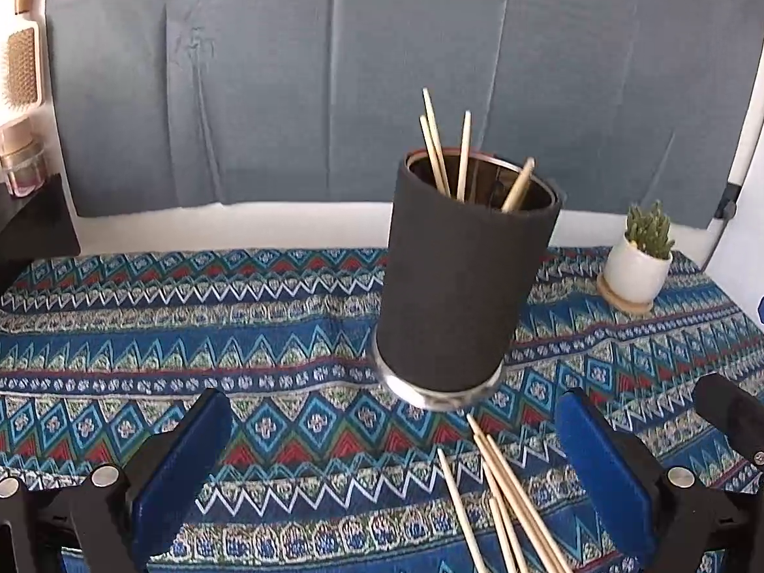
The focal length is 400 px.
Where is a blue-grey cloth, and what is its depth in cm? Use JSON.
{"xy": [253, 20], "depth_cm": 36.6}
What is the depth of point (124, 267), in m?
0.377
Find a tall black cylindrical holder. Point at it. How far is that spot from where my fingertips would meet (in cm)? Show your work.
Where the fingertips would meet: at (390, 384), depth ≈ 13.1 cm
Tall black cylindrical holder: at (463, 262), depth ≈ 22.9 cm
Ahead = object depth - fingertip depth = 22.9 - 13.1 = 9.8 cm
Right of the fingertips ≈ 4.2 cm
Down from the fingertips ≈ -4.5 cm
Straight-line distance = √(ahead² + right² + down²) = √(9.8² + 4.2² + (-4.5)²) = 11.6 cm
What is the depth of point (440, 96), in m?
0.461
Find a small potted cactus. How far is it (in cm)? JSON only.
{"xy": [637, 264], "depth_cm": 39.6}
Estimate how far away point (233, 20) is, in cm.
36.2
